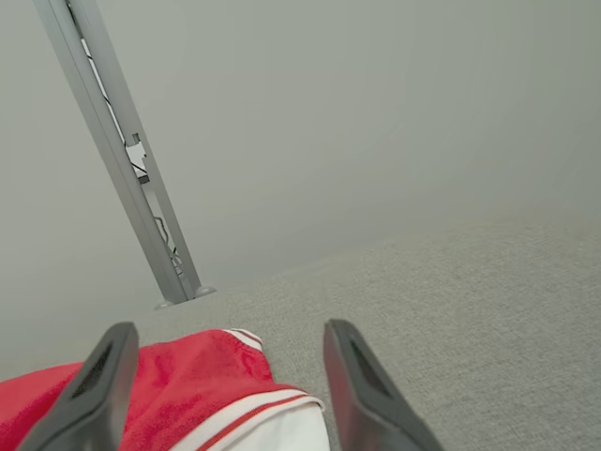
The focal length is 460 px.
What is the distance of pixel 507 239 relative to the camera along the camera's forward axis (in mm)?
420

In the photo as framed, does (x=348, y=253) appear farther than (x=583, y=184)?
No

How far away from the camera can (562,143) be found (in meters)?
0.776

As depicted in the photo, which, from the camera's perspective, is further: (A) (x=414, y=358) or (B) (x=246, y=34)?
(B) (x=246, y=34)

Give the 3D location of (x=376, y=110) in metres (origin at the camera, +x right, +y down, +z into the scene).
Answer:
(0.106, -0.165, 0.701)

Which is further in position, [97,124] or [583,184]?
[583,184]

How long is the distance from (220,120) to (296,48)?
0.140 m

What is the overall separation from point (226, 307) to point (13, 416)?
0.214 m

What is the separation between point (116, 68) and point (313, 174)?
31.8 centimetres

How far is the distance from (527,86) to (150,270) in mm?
620

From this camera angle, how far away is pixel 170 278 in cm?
72.0

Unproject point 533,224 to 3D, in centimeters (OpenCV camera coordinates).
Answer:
(20.1, 0.0, 44.0)

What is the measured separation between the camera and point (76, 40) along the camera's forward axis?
579 millimetres

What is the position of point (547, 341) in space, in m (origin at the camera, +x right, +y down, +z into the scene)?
(0.139, 0.067, 0.284)

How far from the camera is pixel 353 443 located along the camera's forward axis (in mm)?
85

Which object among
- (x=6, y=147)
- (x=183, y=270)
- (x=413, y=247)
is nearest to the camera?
(x=413, y=247)

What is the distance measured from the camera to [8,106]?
1.887 ft

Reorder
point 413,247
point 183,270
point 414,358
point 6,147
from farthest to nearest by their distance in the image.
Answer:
point 183,270 > point 6,147 > point 413,247 > point 414,358

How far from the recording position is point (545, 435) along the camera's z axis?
223 mm

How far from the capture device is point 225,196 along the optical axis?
699mm

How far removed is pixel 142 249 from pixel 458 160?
50.2cm

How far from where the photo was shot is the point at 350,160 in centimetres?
72.0

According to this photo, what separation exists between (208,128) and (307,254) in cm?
25.4
